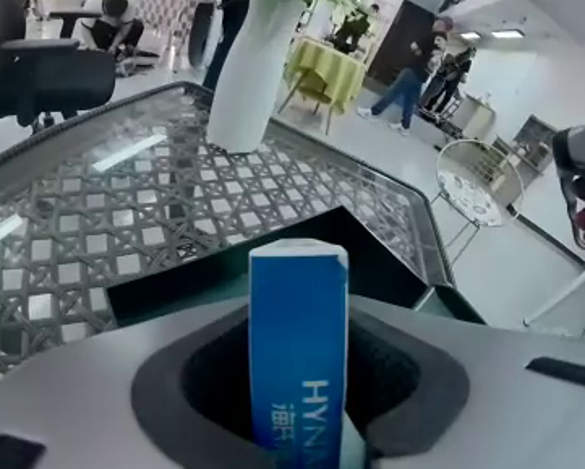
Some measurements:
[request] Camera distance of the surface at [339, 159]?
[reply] 48 cm.
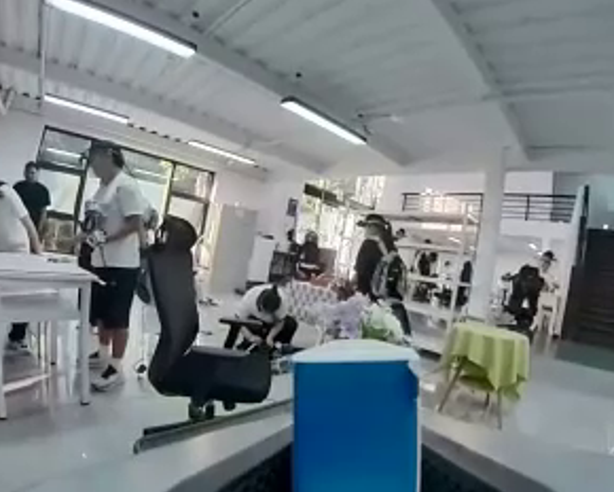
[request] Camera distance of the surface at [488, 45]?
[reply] 195 cm.
